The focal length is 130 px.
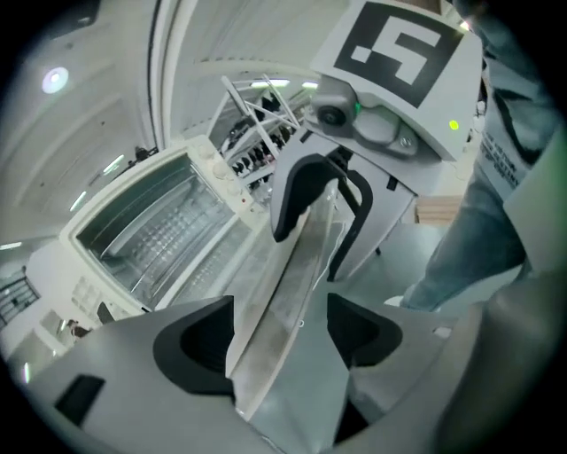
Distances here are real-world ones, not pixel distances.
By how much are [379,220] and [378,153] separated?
0.188 feet

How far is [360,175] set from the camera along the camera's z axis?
0.322 feet

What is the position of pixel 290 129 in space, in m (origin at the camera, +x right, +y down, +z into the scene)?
(0.108, -1.316, 1.542)

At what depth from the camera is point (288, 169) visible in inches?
4.83

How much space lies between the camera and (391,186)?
0.295 feet

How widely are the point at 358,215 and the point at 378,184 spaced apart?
0.031 meters

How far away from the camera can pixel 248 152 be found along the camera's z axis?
7.409ft

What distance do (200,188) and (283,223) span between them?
32.2 cm

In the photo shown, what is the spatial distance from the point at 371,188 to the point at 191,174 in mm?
385

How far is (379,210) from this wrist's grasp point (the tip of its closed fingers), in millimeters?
100

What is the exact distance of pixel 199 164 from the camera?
28.7cm

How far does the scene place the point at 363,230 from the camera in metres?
0.099

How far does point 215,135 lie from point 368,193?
2.312 metres

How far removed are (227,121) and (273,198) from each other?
206.5cm

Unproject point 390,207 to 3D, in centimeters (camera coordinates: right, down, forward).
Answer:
(8.7, -1.7, 9.0)

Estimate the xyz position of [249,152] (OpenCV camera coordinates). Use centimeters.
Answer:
(-60.5, -140.5, 225.0)

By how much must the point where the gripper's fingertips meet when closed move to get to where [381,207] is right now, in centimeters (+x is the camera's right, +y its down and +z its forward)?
(7.3, -7.1, -1.7)

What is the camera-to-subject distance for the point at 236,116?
1508mm

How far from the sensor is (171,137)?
189.4 centimetres

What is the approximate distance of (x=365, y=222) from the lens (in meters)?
0.098
